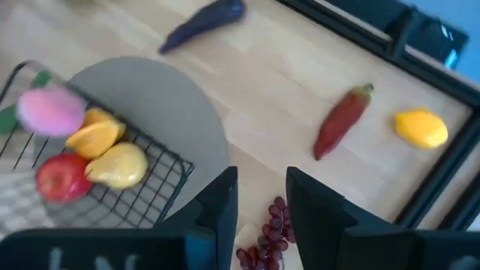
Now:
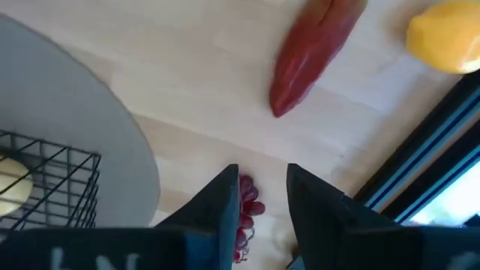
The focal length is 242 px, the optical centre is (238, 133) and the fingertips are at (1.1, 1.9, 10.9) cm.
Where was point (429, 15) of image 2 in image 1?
[405, 112]
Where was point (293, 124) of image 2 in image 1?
[328, 168]
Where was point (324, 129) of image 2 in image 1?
[348, 177]
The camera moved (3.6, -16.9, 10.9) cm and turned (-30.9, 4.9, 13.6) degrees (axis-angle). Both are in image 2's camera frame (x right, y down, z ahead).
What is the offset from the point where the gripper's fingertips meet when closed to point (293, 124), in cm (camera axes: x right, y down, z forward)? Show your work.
In image 1: (328, 168)
Lens distortion: small
With the camera's turn undone = (328, 168) rotated by (30.9, -4.9, -13.6) degrees = (302, 12)
Parallax in y = 12 − 124 = -112 px
Pixels from centre = 12 − 133 = -121 px
Depth = (focal length × move down − pixels from centre × move ahead) / parallax = (242 × (-16.9) − (-121) × 10.9) / (-112) = (-4089.8 − (-1318.9)) / (-112) = -2770.9 / (-112) = 24.7 cm
Right of the camera = (x − centre x) × depth / focal length = (293 − 238) × 24.7 / 242 = 5.6 cm
Down from the camera = (y − centre y) × depth / focal length = (124 − 133) × 24.7 / 242 = -0.9 cm
Offset = (right, down, depth) − fingertips = (5.6, -0.9, 24.7) − (1.1, 1.9, 10.9) = (4.5, -2.8, 13.8) cm
Would the fingertips close on that exact spot? no
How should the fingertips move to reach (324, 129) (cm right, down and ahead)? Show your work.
In image 1: (348, 177)
Lens distortion: small
With the camera's turn undone = (348, 177) rotated by (30.9, -4.9, -13.6) degrees = (322, 17)
Parallax in y = 17 − 129 = -112 px
Pixels from centre = 17 − 133 = -116 px
Depth = (focal length × move down − pixels from centre × move ahead) / parallax = (242 × (-16.9) − (-116) × 10.9) / (-112) = (-4089.8 − (-1264.4)) / (-112) = -2825.4 / (-112) = 25.2 cm
Right of the camera = (x − centre x) × depth / focal length = (324 − 238) × 25.2 / 242 = 9.0 cm
Down from the camera = (y − centre y) × depth / focal length = (129 − 133) × 25.2 / 242 = -0.4 cm
Offset = (right, down, depth) − fingertips = (9.0, -0.4, 25.2) − (1.1, 1.9, 10.9) = (7.9, -2.3, 14.3) cm
Would the fingertips close on that exact spot? no
